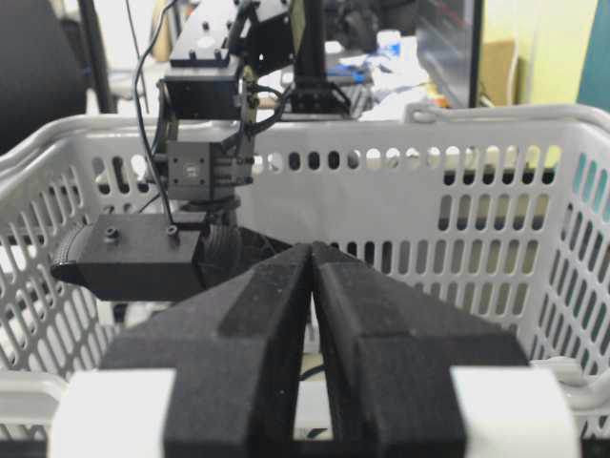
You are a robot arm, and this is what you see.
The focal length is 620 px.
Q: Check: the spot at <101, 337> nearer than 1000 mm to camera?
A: yes
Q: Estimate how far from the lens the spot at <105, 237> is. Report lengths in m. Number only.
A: 0.351
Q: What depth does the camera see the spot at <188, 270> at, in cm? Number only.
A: 33.8
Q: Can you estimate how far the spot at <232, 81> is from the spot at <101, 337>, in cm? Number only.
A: 23.4
